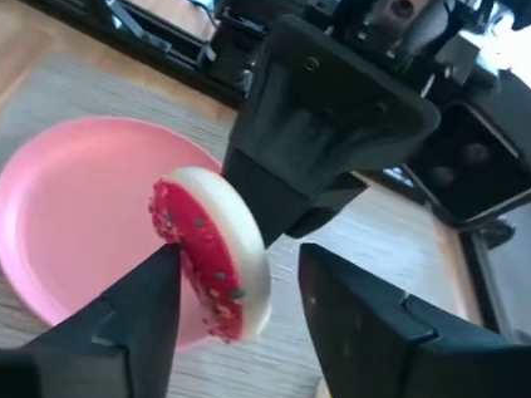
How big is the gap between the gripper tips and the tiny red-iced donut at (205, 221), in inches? Around 0.7 inches, I'd say.
